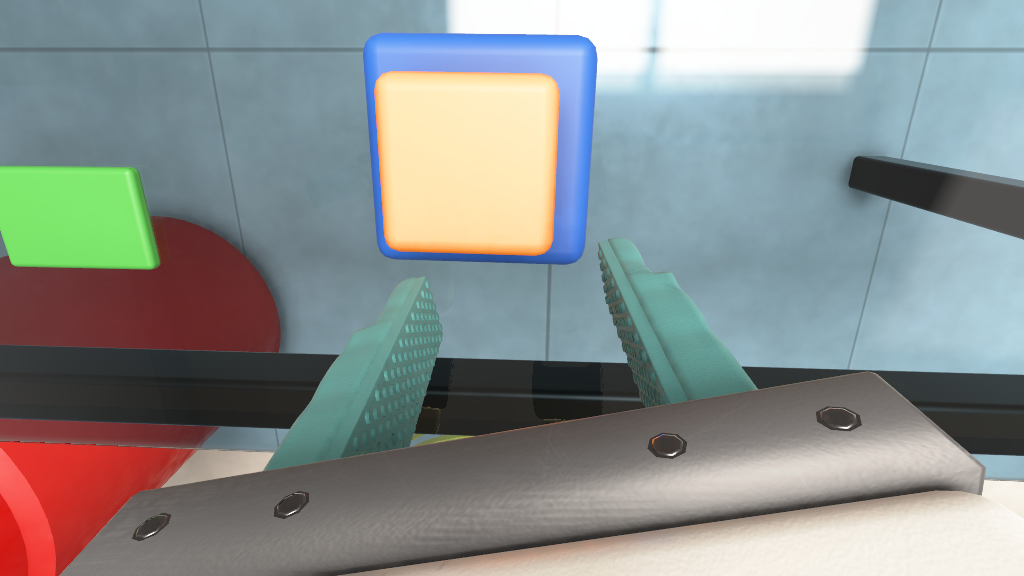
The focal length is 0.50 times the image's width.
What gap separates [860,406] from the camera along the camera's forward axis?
0.214ft

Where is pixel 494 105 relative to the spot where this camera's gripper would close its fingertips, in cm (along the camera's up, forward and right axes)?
(5.8, -2.1, -0.7)

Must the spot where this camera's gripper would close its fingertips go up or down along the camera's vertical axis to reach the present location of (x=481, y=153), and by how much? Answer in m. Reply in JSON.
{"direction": "up", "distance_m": 0.044}

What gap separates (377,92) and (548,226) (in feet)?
0.229

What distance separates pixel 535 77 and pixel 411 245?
6.9cm

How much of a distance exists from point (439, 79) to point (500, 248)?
5.7cm

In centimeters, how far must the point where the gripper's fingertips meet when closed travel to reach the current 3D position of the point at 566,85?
7.9

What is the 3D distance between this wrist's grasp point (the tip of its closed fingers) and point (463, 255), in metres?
0.044

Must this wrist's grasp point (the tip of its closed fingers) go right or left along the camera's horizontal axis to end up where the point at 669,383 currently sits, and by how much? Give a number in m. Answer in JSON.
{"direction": "right", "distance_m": 0.027}

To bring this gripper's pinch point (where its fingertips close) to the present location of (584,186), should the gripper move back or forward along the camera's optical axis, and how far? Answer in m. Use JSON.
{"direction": "forward", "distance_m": 0.025}

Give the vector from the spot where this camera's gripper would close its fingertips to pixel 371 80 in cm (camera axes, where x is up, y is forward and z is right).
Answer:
(7.9, 1.4, -5.5)

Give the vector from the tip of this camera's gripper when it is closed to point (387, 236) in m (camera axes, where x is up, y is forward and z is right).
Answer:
(0.019, -0.003, -0.045)

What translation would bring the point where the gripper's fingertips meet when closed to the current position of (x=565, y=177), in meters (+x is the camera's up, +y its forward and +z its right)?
(0.044, 0.021, 0.019)

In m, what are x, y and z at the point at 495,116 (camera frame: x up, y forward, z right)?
(0.054, 0.166, -0.005)

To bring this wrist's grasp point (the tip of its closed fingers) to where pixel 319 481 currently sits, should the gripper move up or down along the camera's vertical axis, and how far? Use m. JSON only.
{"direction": "down", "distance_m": 0.027}

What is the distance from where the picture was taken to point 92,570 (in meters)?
0.068

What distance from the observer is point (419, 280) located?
18.0 centimetres

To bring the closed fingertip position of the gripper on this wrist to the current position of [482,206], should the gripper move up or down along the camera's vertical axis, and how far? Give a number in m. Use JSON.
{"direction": "up", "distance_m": 0.028}

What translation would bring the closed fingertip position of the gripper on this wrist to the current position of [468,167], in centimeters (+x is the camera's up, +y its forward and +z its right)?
(4.0, -1.4, -1.6)

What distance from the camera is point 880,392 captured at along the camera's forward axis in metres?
0.067
